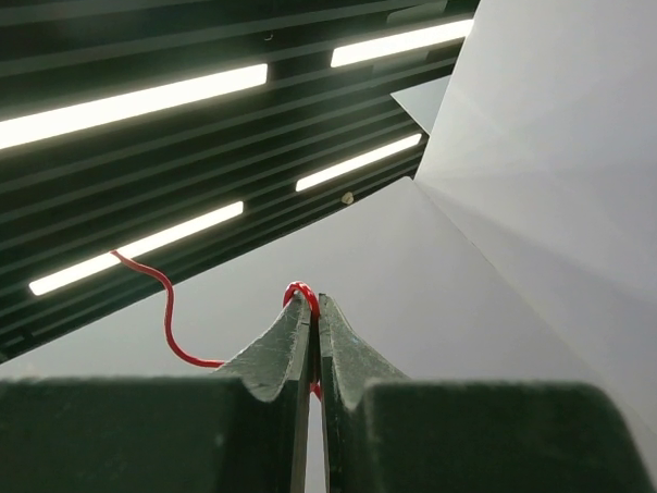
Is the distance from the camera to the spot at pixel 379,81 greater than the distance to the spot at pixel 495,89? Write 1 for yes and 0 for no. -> 1
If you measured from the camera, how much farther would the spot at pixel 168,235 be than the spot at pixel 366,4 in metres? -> The gap is 0.34 meters.
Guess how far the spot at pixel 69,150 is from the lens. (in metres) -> Estimated at 1.64 meters.
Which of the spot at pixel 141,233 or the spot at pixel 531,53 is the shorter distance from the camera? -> That's the spot at pixel 531,53.
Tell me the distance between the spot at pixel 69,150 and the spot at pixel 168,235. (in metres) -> I get 0.79 meters.
